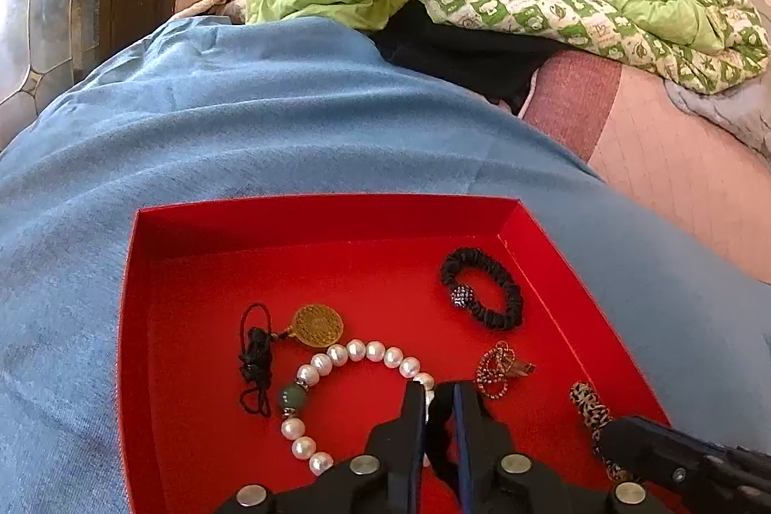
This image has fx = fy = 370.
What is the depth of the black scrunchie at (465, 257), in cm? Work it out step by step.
Actual size ≈ 5.5 cm
Edge pixels: (444, 261), (522, 314)
Size in the image = √((522 − 444)² + (314 − 261)²) = 94 px
Distance from the camera = focal length × actual size ÷ size in the image = 370 × 5.5 ÷ 94 = 21.6 cm
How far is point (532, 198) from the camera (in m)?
0.335
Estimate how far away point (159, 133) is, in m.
0.193
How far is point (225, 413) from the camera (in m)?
0.124
